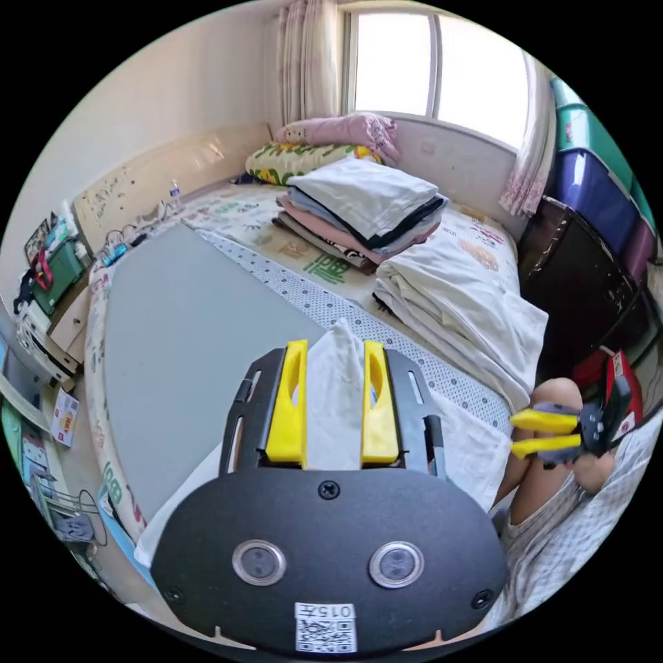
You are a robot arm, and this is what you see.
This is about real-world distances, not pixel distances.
dist the spot at pixel x=467, y=397 to the spot at pixel x=271, y=398: 303 millimetres.
the spot at pixel x=248, y=418 depth estimate: 70 millimetres.
nearer of the spot at pixel x=467, y=397 and the spot at pixel x=469, y=481: The spot at pixel x=469, y=481.
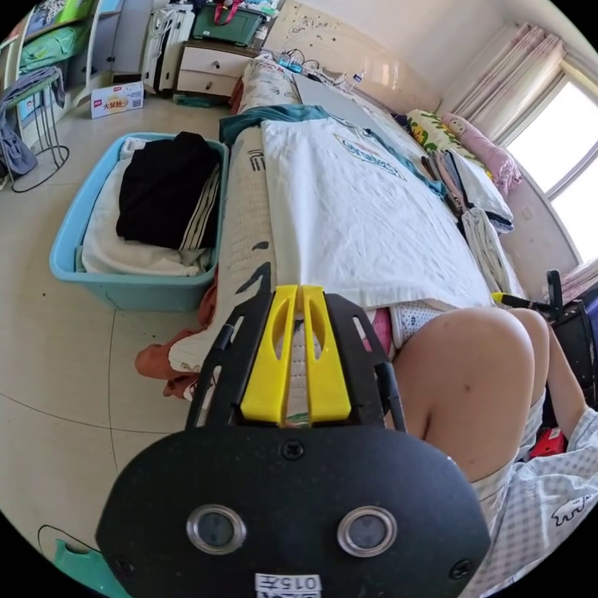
dist the spot at pixel x=365, y=105 to the spot at pixel x=218, y=149: 1332 millimetres.
the spot at pixel x=365, y=105 depth estimate: 1121 millimetres.
nearer of the spot at pixel x=220, y=163 and the spot at pixel x=209, y=120: The spot at pixel x=220, y=163.
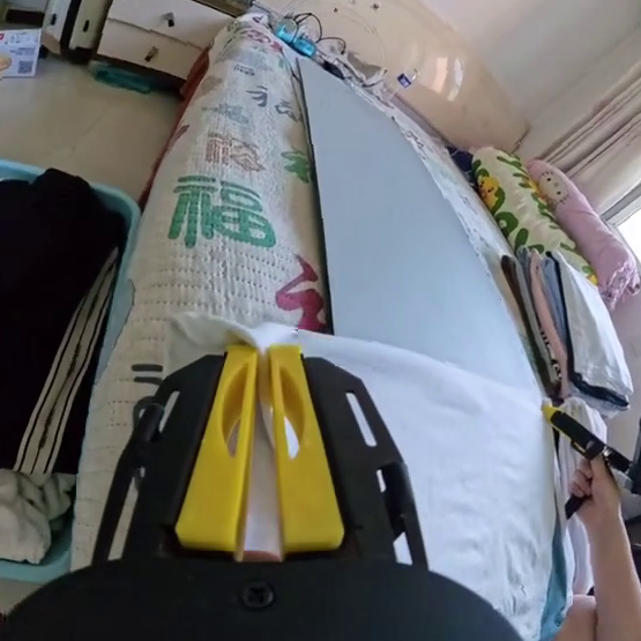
dist the spot at pixel x=166, y=271 to the spot at pixel x=414, y=308: 248 millimetres.
the spot at pixel x=414, y=308 depth estimate: 344 millimetres.
nearer of the spot at pixel x=164, y=192 and the spot at pixel x=542, y=224: The spot at pixel x=164, y=192.
